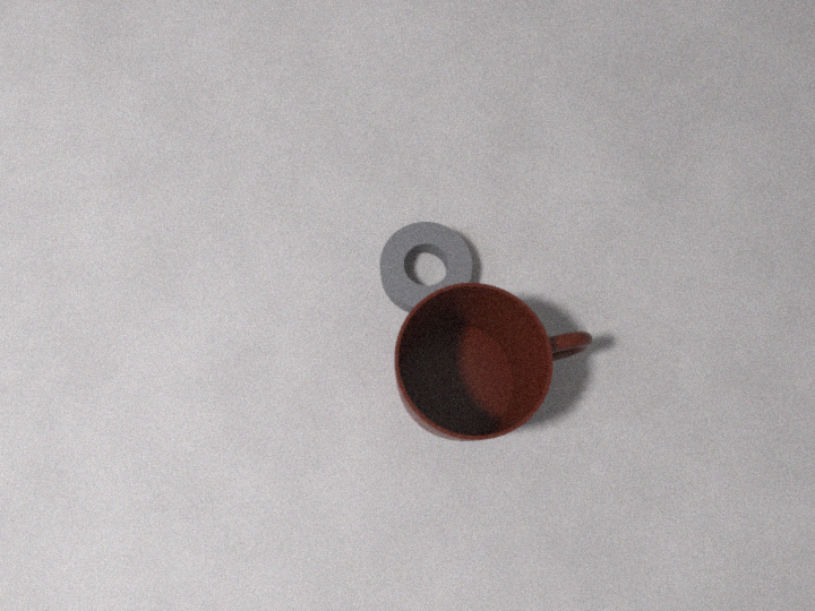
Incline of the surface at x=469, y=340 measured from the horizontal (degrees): 0°
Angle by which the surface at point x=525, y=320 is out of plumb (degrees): 0°
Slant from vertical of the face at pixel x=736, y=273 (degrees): 90°
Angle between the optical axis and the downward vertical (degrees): 15°
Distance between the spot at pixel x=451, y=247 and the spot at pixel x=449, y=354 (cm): 7.8 centimeters
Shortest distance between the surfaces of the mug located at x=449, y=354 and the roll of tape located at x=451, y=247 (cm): 0.7 centimeters
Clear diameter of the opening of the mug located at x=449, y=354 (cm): 8.4 centimeters
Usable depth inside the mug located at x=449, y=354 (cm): 8.7 centimeters
